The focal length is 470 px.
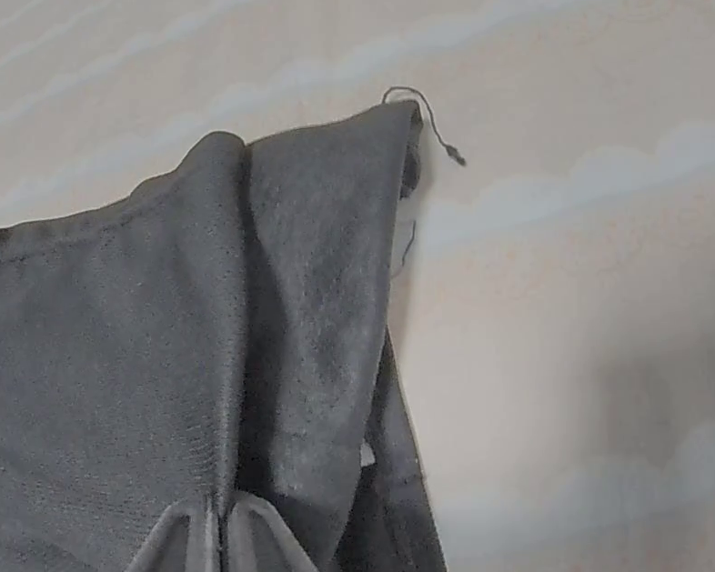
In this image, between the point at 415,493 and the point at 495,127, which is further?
the point at 495,127

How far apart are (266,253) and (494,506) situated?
8.4cm

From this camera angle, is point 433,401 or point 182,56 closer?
point 433,401

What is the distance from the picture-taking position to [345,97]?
0.161 meters

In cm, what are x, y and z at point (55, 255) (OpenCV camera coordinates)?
(-10.8, -1.0, 14.6)

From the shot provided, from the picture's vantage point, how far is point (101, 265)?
5.48 inches

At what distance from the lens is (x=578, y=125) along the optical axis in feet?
0.458

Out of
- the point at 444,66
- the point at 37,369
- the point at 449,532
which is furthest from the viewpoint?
the point at 444,66

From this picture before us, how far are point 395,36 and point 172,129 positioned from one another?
9.5 cm

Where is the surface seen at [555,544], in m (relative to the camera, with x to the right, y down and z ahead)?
(0.047, 0.057, 0.100)

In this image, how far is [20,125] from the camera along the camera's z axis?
20.7cm

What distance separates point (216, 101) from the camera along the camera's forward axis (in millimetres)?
174

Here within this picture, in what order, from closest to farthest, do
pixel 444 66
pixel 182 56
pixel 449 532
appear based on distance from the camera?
1. pixel 449 532
2. pixel 444 66
3. pixel 182 56

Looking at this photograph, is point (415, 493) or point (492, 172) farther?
point (492, 172)

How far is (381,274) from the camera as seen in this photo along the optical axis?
0.118m

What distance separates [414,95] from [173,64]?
0.381 ft

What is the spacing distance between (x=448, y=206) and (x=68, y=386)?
0.411 feet

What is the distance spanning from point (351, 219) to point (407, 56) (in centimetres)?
8.0

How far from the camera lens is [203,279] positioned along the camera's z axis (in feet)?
0.400

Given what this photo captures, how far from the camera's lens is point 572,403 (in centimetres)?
11.2

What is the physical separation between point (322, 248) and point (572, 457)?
78mm

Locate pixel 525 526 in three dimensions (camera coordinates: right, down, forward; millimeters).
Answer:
(40, 53, 103)

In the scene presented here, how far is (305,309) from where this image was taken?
0.117m
